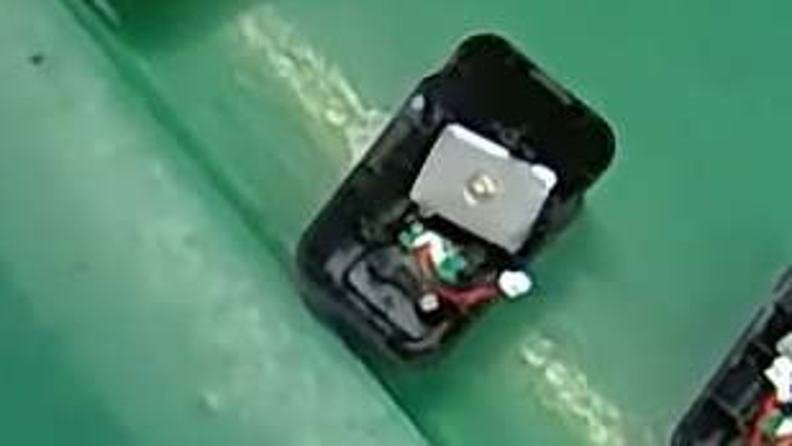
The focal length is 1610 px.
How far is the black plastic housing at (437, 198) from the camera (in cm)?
35.7
